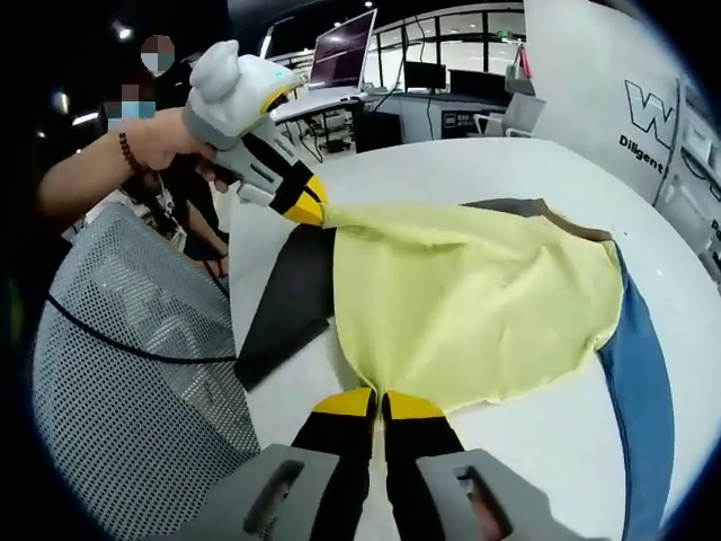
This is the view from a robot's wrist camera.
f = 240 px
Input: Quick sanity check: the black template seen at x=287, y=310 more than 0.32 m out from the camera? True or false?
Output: False.
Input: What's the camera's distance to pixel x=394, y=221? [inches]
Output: 8.8
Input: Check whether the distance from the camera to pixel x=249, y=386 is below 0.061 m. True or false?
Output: False.
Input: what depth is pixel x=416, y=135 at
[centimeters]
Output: 194.8
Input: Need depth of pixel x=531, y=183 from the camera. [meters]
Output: 0.348
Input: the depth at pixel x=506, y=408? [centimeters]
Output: 12.6
